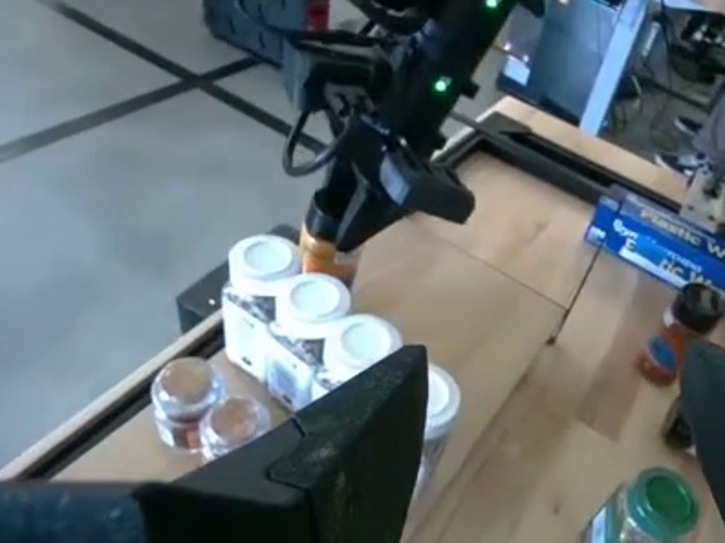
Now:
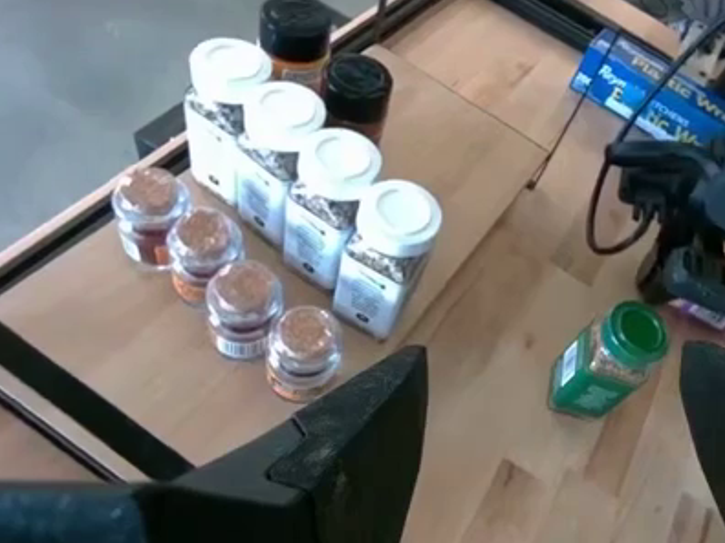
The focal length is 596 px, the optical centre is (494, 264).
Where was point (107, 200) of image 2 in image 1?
[148, 384]
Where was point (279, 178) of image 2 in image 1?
[306, 362]
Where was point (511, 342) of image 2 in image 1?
[539, 506]
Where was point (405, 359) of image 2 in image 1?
on the gripper
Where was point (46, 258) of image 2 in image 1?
[85, 445]
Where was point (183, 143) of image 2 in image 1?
[219, 324]
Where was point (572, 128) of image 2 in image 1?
[589, 280]
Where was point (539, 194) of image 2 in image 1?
[559, 349]
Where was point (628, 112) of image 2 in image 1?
[643, 261]
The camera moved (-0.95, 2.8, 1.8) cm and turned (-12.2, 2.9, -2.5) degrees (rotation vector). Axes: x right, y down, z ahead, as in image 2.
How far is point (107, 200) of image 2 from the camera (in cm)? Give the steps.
In image 1: (148, 384)
Lens distortion: small
Corrected for the turn = (148, 384) rotated by (12.2, -2.9, 2.5) degrees = (111, 241)
Shift in y = 241 − 200 = 41 px
Pixels from centre = 241 − 264 = -23 px
Depth = (focal length × move down − pixels from centre × move ahead) / shift = (596 × 2.8 − (-23) × 1.8) / 41 = (1668.8 − (-41.4)) / 41 = 1710.2 / 41 = 41.7 cm
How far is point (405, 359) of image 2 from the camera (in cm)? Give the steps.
In image 1: it moves with the camera, so can't triangulate
Depth ≈ 9.6 cm
